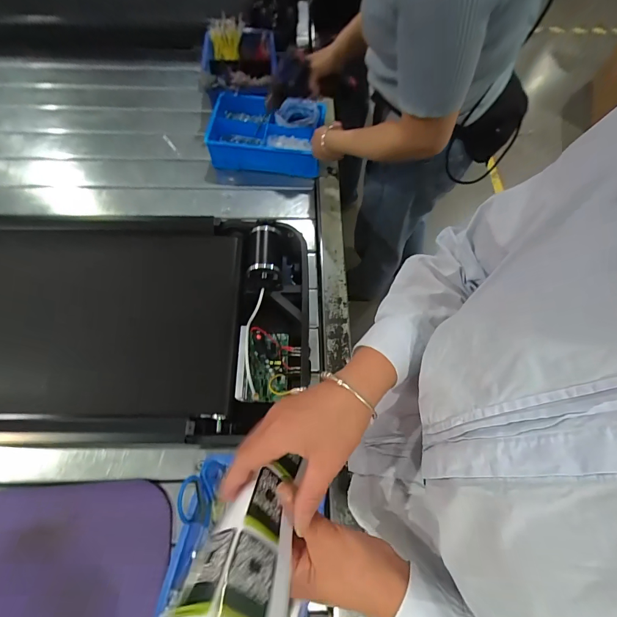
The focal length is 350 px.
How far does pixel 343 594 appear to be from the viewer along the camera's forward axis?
267mm

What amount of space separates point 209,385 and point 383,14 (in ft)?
2.50

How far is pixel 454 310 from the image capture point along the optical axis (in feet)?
1.16

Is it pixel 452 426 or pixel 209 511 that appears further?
pixel 209 511

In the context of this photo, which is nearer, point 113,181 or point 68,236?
point 68,236

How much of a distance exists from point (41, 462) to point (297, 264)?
622mm

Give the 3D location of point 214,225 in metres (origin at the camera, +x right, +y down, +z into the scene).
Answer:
(-0.204, -0.182, 0.756)

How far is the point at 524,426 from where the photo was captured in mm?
205

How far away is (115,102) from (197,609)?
135.4 cm

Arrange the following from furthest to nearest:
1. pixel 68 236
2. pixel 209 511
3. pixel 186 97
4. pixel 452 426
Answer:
pixel 186 97 > pixel 68 236 > pixel 209 511 > pixel 452 426

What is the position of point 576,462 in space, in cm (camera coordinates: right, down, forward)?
(14.0, 8.0, 18.1)

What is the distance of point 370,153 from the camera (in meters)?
0.69

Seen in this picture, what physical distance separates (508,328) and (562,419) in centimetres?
6.1

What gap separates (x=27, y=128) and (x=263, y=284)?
0.93m

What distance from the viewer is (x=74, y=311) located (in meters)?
0.72

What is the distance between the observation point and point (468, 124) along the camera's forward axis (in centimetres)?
69.2

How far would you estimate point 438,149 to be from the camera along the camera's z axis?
624 millimetres

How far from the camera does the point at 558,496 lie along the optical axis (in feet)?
0.61

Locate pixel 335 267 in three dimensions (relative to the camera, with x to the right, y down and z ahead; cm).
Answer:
(6.5, -9.8, 83.5)

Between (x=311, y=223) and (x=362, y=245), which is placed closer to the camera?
(x=311, y=223)

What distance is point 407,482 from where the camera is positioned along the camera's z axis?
35.2cm

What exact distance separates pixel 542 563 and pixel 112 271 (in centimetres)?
75.9

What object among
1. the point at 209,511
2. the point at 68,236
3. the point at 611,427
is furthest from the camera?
the point at 68,236
